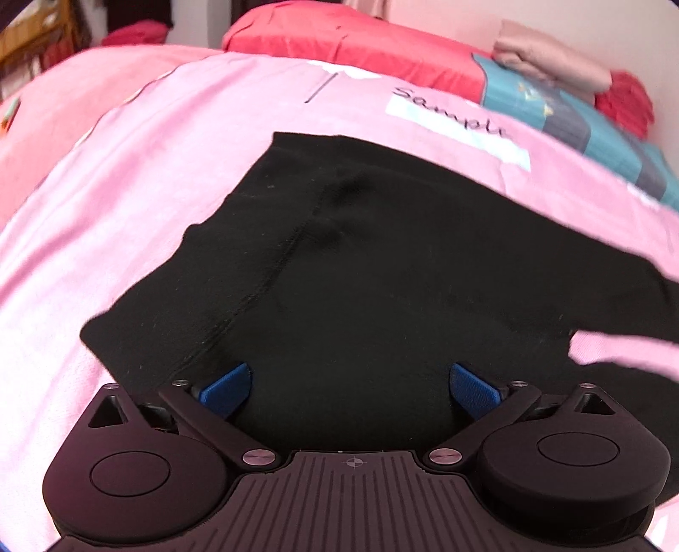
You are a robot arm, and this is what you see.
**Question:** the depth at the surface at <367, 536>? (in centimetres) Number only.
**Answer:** 4.0

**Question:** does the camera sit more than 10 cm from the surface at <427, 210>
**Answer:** Yes.

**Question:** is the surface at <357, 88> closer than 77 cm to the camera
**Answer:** Yes.

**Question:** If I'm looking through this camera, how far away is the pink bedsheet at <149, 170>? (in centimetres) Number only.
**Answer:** 23.2

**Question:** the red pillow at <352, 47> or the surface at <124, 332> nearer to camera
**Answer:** surface at <124, 332>

